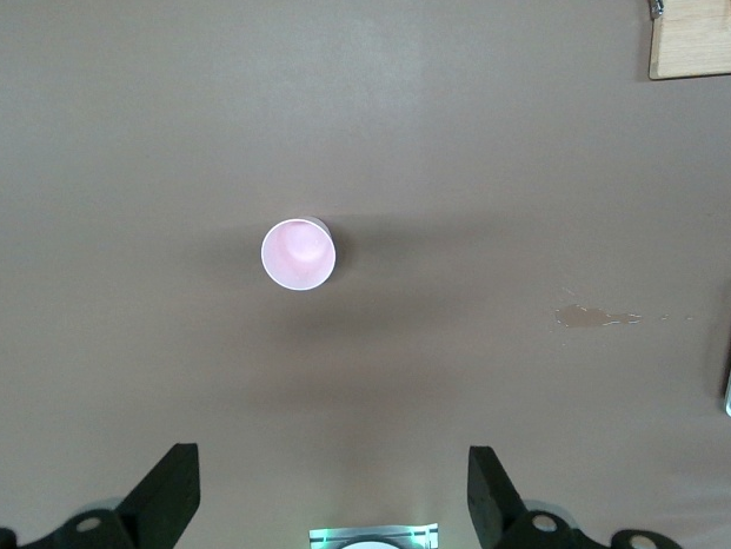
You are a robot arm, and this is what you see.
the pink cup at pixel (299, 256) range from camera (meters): 0.54
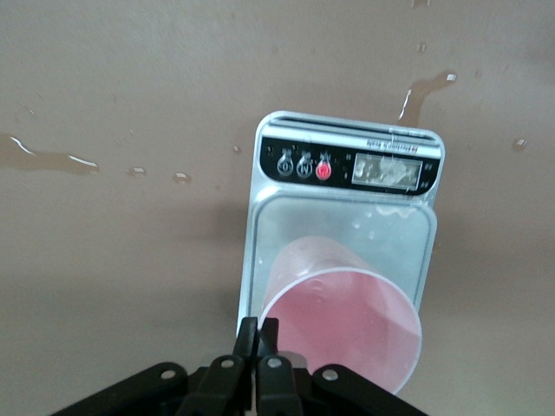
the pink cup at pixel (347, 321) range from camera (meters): 0.21
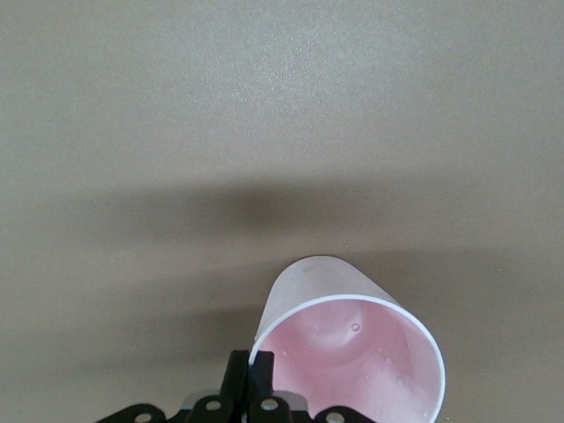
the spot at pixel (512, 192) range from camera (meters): 0.21
